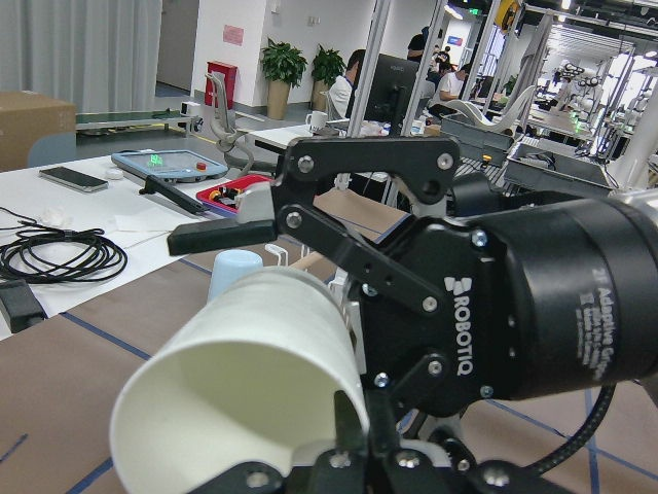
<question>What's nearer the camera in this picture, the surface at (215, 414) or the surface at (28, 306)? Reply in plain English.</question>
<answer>The surface at (215, 414) is closest.</answer>
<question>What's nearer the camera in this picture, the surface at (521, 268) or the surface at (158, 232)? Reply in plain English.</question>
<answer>The surface at (521, 268) is closest.</answer>
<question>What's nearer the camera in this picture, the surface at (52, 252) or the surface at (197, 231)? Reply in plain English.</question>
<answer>The surface at (197, 231) is closest.</answer>
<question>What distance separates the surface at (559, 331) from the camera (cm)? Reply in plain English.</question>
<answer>Looks like 16.0 centimeters.</answer>
